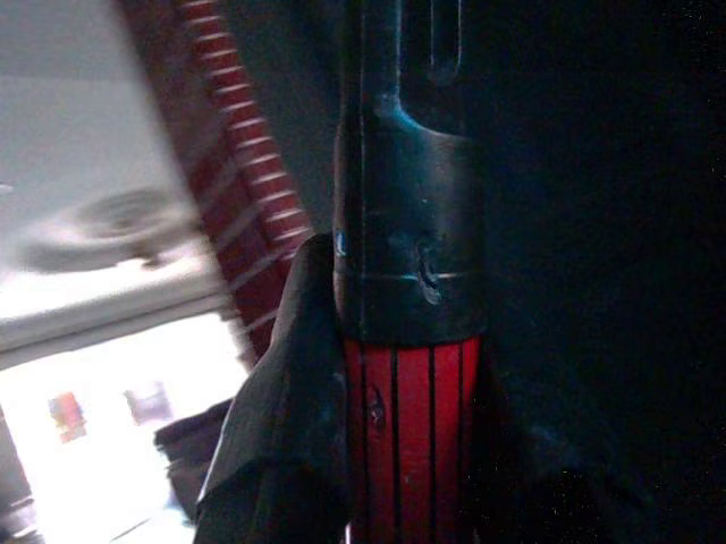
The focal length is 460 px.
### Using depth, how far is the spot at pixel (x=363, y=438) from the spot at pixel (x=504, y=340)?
24mm

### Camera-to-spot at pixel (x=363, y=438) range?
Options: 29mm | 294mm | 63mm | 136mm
63mm

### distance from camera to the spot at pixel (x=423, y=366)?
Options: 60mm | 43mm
60mm

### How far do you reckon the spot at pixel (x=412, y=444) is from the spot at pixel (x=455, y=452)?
6mm

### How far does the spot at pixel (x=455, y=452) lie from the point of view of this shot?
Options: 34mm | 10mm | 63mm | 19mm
63mm

